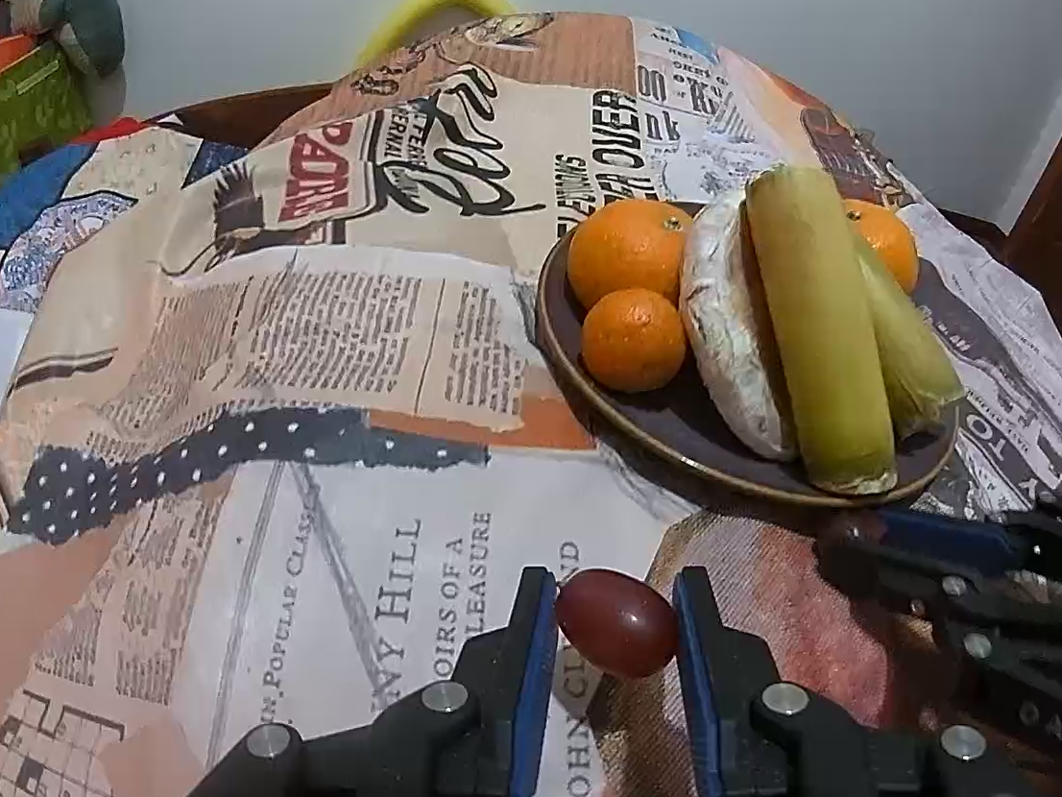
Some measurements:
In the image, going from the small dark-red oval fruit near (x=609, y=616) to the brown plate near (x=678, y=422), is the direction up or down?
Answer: up
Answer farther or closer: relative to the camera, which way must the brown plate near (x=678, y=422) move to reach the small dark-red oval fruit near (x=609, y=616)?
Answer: closer
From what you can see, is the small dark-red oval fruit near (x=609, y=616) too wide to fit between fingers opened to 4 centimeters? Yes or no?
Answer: no
